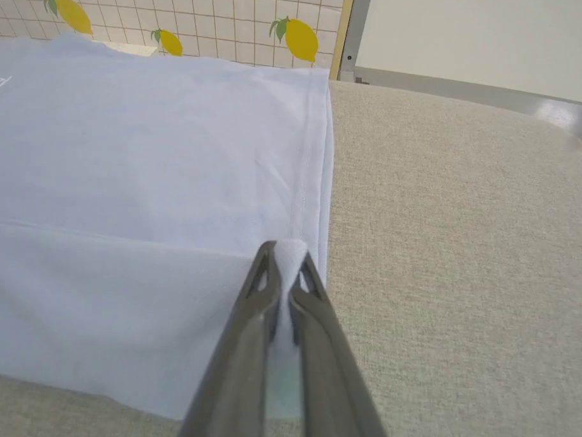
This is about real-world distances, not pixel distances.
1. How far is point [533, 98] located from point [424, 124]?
96.6 centimetres
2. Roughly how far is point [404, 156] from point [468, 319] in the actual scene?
13.6 centimetres
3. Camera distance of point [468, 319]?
18.0 centimetres
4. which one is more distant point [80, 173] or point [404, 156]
point [404, 156]
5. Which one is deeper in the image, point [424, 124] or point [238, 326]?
point [424, 124]
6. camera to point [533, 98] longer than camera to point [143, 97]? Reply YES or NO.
YES
